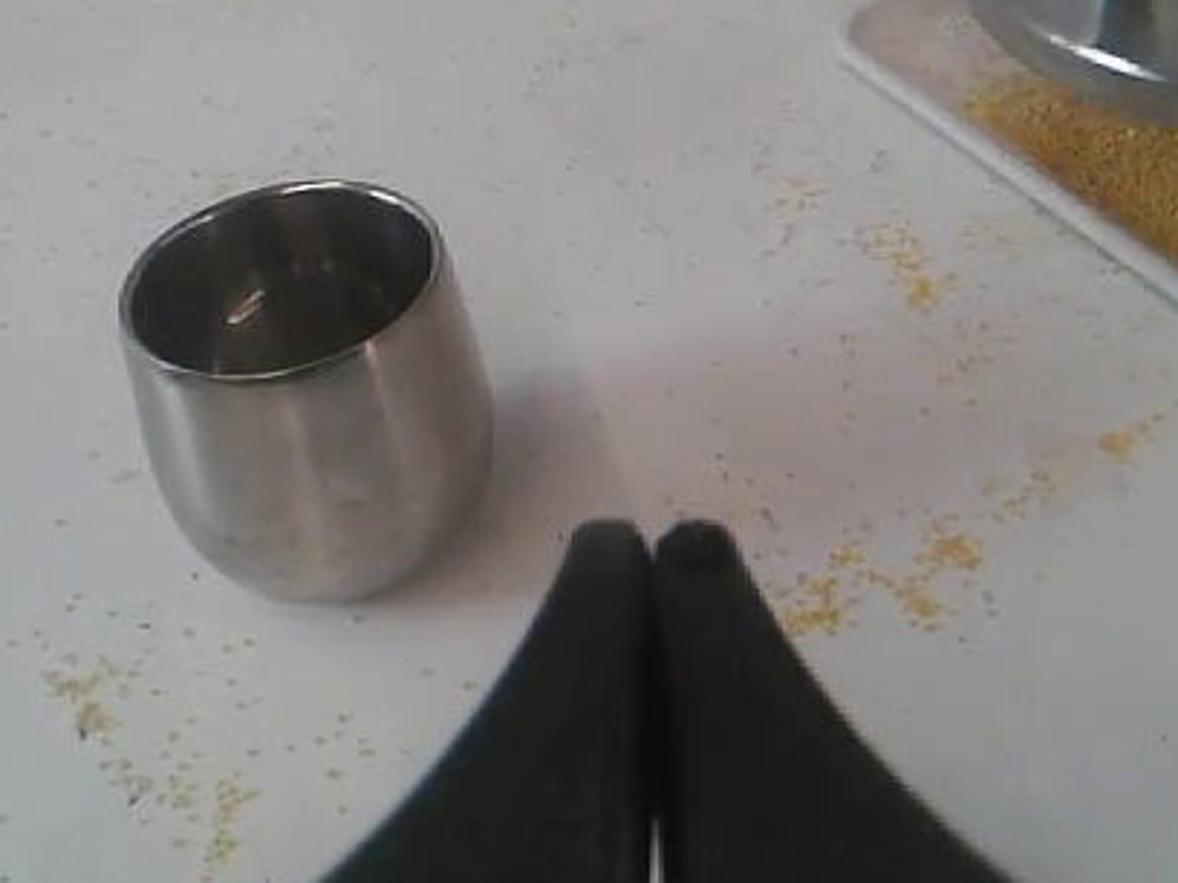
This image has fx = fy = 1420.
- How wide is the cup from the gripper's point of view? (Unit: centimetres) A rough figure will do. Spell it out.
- Seven centimetres
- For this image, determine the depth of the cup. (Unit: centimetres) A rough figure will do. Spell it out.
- Twenty-six centimetres
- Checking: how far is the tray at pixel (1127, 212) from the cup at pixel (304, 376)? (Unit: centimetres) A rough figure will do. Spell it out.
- Twenty-five centimetres
